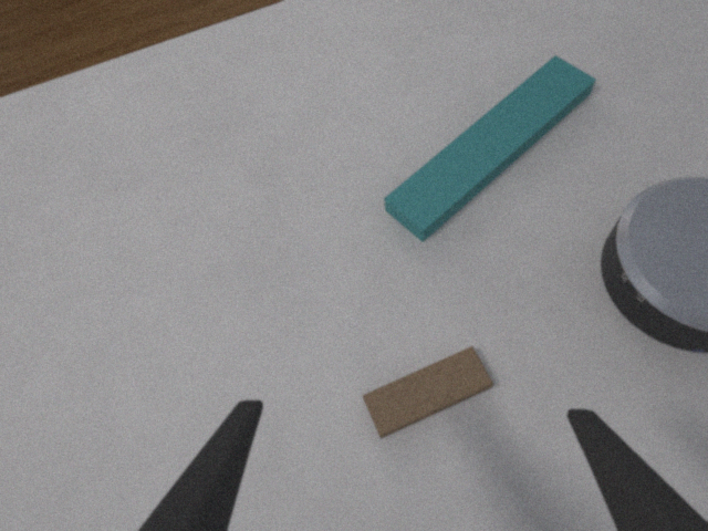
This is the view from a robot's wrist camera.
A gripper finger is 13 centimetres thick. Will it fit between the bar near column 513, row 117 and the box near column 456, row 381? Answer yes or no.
no
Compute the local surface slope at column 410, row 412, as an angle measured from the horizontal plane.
1°
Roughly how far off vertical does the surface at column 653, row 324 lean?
0°
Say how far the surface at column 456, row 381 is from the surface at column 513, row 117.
17 centimetres
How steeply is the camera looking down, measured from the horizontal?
62°
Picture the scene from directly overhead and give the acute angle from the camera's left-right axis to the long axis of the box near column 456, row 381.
23°
